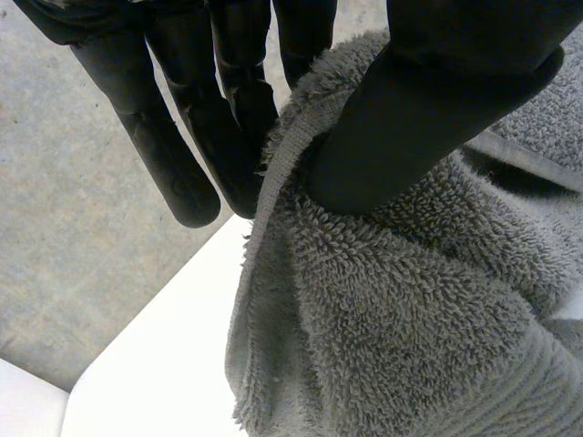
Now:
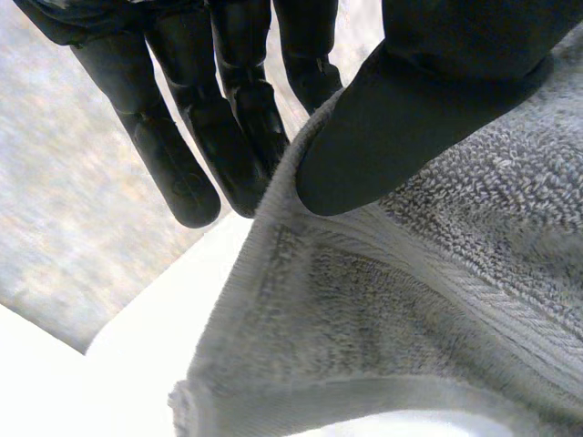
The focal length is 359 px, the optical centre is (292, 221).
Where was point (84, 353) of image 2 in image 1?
[69, 393]
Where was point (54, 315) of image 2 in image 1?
[41, 358]
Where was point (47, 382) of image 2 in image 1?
[25, 422]
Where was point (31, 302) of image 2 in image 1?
[18, 349]
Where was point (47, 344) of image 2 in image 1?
[32, 386]
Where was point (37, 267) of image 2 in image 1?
[22, 316]
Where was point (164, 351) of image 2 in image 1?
[124, 387]
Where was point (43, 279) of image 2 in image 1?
[28, 327]
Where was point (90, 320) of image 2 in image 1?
[75, 360]
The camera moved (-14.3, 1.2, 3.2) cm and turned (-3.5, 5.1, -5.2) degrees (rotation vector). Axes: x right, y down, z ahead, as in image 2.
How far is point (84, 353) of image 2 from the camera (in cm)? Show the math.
Same point in image 1: (69, 393)
Lens distortion: small
Corrected for the turn = (69, 393) rotated by (3.5, -5.1, 5.2) degrees = (14, 354)
Parallax in x = 14 - 84 = -70 px
Pixels from centre = 14 - 292 = -278 px
Depth = (focal length * move right - pixels from centre * move ahead) / parallax = (359 * (-14.3) - (-278) * 3.2) / (-70) = (-5133.7 - (-889.6)) / (-70) = -4244.1 / (-70) = 60.6 cm
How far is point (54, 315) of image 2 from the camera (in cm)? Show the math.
Same point in image 1: (41, 358)
Lens distortion: small
Corrected for the turn = (41, 358) rotated by (3.5, -5.1, 5.2) degrees = (-15, 316)
Parallax in x = -15 - 54 = -69 px
Pixels from centre = -15 - 292 = -307 px
Depth = (focal length * move right - pixels from centre * move ahead) / parallax = (359 * (-14.3) - (-307) * 3.2) / (-69) = (-5133.7 - (-982.4)) / (-69) = -4151.3 / (-69) = 60.2 cm
